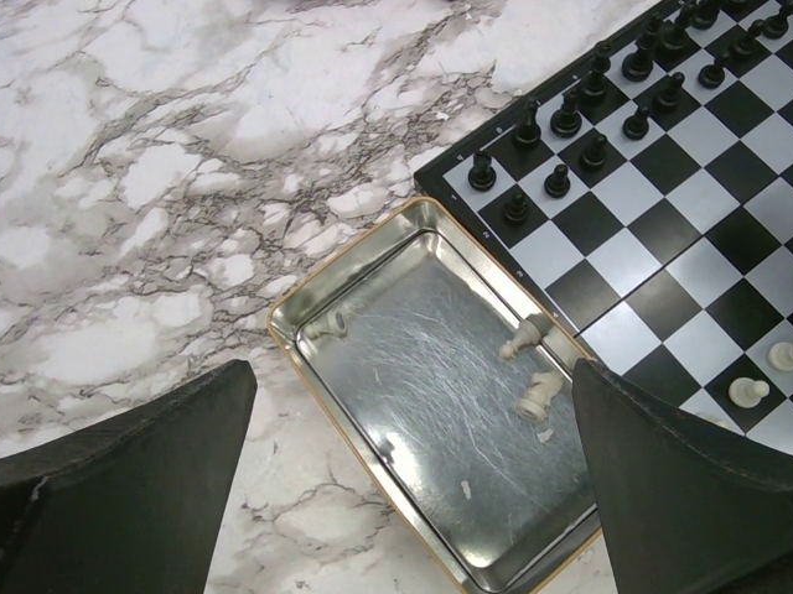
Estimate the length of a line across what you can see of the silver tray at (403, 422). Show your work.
True size ≈ 20.3 cm
Edge pixels: (349, 247), (579, 550)
Size in the image = sqrt((579 - 349)^2 + (550 - 247)^2) = 380 px
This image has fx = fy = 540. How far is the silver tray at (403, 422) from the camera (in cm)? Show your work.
Depth = focal length * true size / size in the image = 540 * 20.3 / 380 = 28.8 cm
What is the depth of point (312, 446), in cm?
31.1
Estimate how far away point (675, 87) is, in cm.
32.6
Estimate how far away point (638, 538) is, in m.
0.102
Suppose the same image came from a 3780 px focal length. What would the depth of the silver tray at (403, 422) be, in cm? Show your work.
Depth = focal length * true size / size in the image = 3780 * 20.3 / 380 = 201.9 cm
